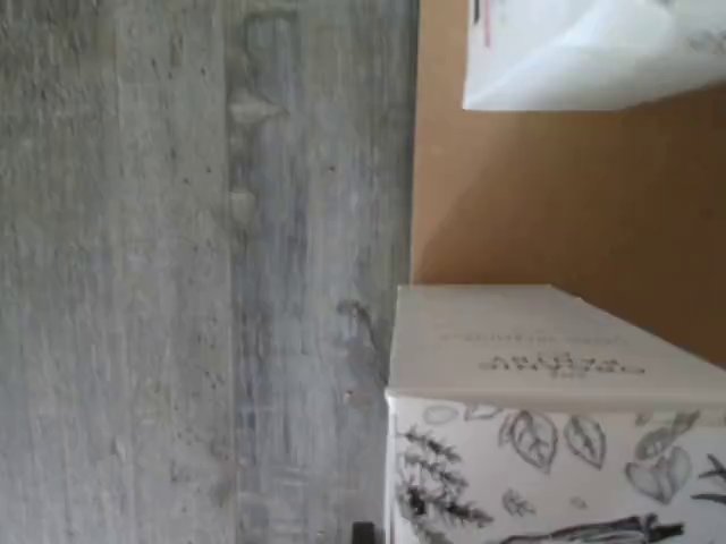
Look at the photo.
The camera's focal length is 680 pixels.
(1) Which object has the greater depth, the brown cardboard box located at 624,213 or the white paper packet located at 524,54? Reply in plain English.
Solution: The brown cardboard box is deeper.
